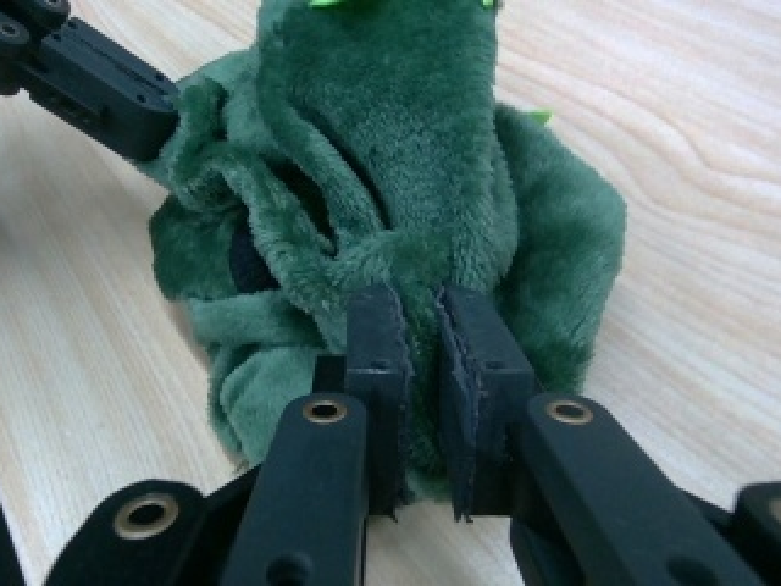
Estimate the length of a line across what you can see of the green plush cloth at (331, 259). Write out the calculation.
Physical size ≈ 10.6 cm
Edges: (203, 346), (535, 123)
Size in the image = √((535 − 203)² + (346 − 123)²) = 400 px
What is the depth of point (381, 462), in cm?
7.6
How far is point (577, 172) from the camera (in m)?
0.124
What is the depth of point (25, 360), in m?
0.195
